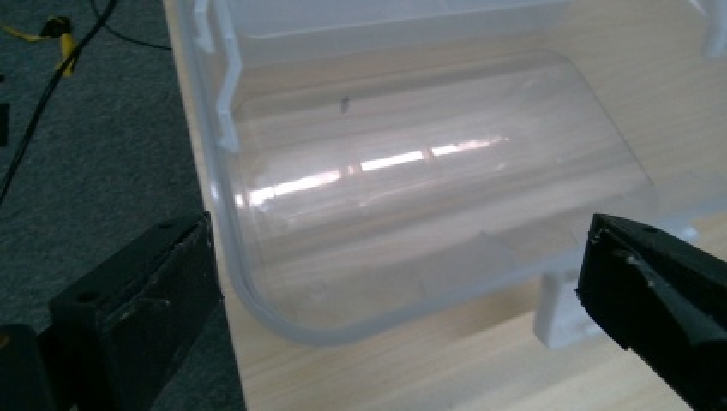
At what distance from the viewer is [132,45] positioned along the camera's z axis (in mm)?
1001

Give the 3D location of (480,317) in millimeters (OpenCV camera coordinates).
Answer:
(75, 71, 236)

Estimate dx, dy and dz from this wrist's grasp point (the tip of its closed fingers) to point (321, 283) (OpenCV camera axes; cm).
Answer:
(-3.6, 4.0, 11.6)

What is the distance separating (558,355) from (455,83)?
215 mm

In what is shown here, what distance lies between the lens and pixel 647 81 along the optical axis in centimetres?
34.4

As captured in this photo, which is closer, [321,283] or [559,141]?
[321,283]

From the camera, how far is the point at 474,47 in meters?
0.326

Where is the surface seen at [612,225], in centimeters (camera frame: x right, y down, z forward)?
(5.3, 0.4, 7.9)

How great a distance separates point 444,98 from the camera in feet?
0.982

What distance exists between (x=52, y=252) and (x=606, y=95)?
0.999m

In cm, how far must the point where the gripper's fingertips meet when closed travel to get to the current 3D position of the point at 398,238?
13.6

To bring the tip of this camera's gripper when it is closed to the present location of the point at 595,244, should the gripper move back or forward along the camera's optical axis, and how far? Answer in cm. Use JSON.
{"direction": "back", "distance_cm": 3.1}

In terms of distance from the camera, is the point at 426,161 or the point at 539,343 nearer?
the point at 539,343

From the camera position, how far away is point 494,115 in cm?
30.1

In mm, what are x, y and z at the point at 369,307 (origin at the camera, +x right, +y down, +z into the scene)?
(4, 62, 229)

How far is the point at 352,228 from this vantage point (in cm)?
24.6

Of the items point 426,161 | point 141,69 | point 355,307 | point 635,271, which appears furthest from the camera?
point 141,69

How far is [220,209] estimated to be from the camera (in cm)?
23.6

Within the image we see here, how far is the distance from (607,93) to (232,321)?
0.358m

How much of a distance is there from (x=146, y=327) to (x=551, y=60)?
37.4 cm

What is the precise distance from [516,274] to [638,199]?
131mm

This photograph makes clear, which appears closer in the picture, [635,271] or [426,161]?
[635,271]

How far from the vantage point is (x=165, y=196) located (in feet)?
2.827

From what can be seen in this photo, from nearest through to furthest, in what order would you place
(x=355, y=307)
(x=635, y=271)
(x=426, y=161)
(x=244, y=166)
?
(x=635, y=271)
(x=355, y=307)
(x=244, y=166)
(x=426, y=161)

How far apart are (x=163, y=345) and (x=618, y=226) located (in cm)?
9.4

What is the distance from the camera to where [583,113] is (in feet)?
1.038

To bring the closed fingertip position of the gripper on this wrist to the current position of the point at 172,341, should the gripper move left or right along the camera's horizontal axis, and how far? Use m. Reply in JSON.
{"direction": "left", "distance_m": 0.047}
